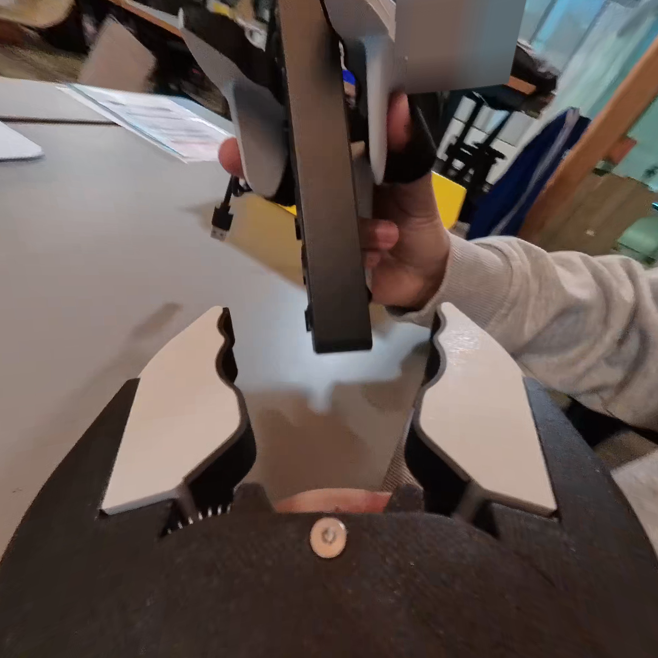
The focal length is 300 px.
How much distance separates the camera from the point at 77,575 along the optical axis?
5.0 centimetres

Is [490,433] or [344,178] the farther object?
[344,178]

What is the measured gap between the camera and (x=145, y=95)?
0.643 m

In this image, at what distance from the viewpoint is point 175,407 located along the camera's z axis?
0.079 meters

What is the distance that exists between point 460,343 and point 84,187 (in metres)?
0.421

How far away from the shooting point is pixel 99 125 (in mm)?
469

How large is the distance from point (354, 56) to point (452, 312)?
0.108m

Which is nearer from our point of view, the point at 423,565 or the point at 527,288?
the point at 423,565

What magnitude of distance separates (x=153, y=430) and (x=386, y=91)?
0.148 meters

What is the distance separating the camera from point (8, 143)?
34.5 centimetres

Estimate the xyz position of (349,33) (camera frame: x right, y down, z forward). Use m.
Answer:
(0.008, -0.107, 0.111)

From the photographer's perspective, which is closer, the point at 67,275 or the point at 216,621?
the point at 216,621

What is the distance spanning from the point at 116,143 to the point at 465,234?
6.495 feet

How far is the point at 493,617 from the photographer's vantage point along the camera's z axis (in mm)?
41

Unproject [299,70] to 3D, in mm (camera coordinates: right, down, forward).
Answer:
(-10, -89, 106)

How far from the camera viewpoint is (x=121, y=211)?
0.327 metres

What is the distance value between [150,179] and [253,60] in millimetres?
334

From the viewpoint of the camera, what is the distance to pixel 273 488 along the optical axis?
17.7cm

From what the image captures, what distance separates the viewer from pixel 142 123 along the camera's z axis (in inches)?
20.73

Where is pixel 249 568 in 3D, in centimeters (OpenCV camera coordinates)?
(-1.2, 3.7, 4.6)

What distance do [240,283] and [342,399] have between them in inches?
6.09

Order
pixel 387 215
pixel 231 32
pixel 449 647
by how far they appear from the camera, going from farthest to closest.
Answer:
pixel 387 215 → pixel 231 32 → pixel 449 647

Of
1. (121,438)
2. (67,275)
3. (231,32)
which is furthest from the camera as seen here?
(67,275)
